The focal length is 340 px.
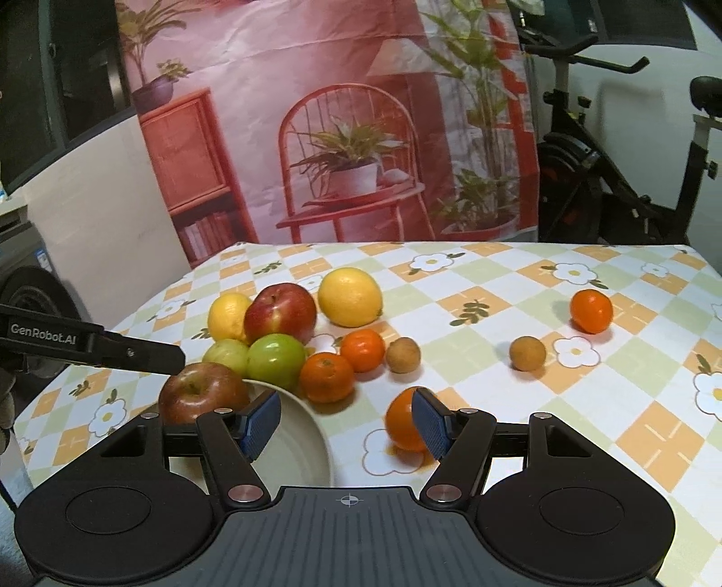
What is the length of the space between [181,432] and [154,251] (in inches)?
48.63

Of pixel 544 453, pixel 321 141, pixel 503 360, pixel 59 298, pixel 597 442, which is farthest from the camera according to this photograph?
pixel 59 298

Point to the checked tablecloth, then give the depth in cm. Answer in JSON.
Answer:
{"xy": [473, 361], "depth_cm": 24.8}

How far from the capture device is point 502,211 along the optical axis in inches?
42.59

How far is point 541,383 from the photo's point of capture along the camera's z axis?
208mm

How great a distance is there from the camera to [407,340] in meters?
0.251

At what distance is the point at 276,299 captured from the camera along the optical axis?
0.951 ft

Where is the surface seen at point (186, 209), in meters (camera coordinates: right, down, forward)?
(-0.430, -0.286, 0.807)

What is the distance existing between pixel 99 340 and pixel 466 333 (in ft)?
0.880

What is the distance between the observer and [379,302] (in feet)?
1.004

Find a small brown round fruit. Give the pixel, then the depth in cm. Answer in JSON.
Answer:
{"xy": [402, 356], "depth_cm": 24.4}

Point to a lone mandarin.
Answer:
(404, 426)

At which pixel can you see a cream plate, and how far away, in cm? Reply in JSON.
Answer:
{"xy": [297, 451], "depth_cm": 20.5}

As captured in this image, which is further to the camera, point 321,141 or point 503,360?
point 321,141

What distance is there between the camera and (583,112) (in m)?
0.797

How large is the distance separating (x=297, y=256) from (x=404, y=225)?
57.4 centimetres

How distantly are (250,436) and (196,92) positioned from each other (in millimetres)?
912

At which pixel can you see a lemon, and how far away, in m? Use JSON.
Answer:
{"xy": [229, 316], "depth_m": 0.312}

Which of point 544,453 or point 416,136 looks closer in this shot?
point 544,453

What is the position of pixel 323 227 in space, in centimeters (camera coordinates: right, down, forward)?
(-6.6, -25.5, 95.5)

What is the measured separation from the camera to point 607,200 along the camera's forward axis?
0.871 m

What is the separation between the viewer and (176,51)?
592 mm

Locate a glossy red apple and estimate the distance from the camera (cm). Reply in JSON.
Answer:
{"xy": [283, 311], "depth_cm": 27.9}
